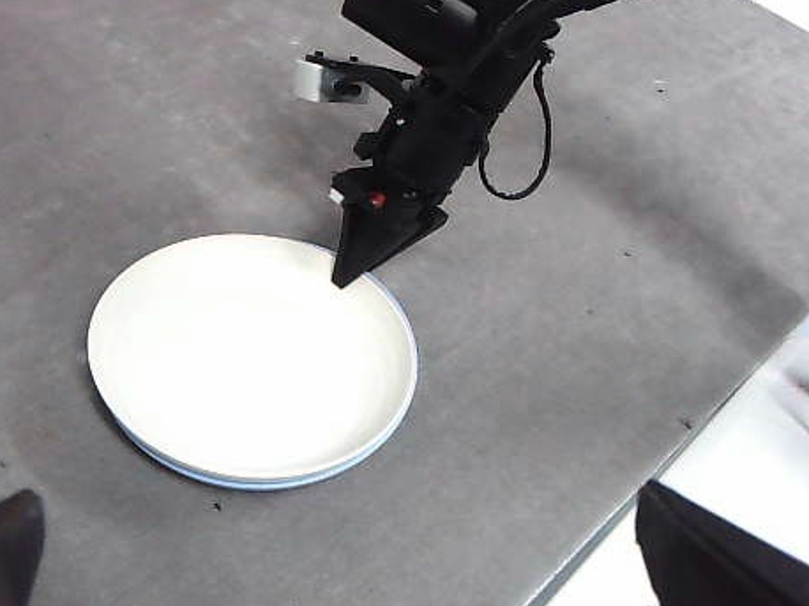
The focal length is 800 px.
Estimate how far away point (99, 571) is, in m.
0.430
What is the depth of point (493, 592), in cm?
45.5
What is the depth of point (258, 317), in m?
0.546
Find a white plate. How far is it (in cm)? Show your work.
Position in the image: (251, 354)
Edges: (87, 362), (417, 362)
Size in the image = 417 - 87 = 330 px
True size ≈ 20.9 cm
Depth = focal length * true size / size in the image = 800 * 20.9 / 330 = 50.7 cm
